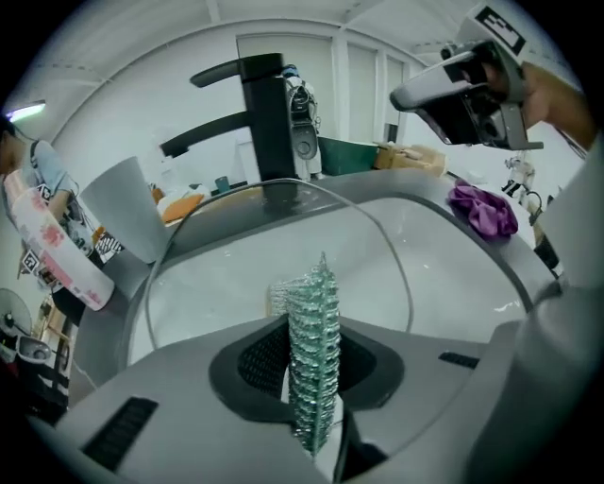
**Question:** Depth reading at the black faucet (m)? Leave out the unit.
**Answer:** 0.12

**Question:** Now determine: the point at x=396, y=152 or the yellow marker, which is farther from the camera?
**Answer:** not found

